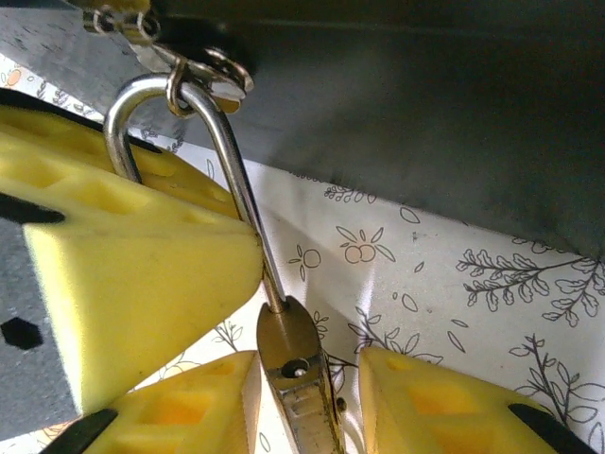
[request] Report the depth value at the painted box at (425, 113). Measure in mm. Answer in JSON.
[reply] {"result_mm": 56}
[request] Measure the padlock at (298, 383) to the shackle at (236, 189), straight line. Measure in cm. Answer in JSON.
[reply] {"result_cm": 4.1}
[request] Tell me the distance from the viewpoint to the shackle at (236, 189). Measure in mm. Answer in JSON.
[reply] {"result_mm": 72}
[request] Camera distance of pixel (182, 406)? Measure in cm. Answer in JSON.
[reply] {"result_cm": 7.2}
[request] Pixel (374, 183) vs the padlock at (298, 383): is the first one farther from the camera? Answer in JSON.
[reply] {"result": true}
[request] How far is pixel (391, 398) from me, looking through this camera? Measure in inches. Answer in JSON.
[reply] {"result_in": 2.6}
